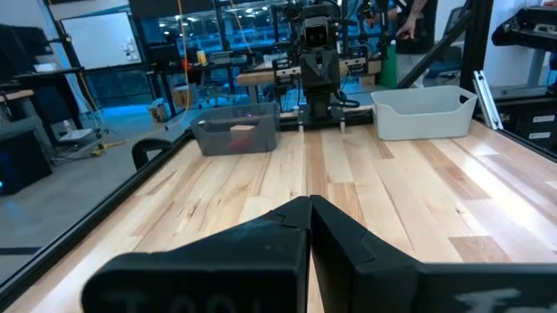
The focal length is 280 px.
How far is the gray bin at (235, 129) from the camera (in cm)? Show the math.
Actual span ≈ 19.1 cm
Opposite edges: (194, 133), (277, 126)
Span in the image = sqrt((277 - 194)^2 + (133 - 126)^2) = 83 px
Distance from the camera = focal length * actual span / span in the image = 280 * 19.1 / 83 = 64.4 cm
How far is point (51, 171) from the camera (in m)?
3.101
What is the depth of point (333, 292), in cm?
7.2
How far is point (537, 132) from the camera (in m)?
0.700
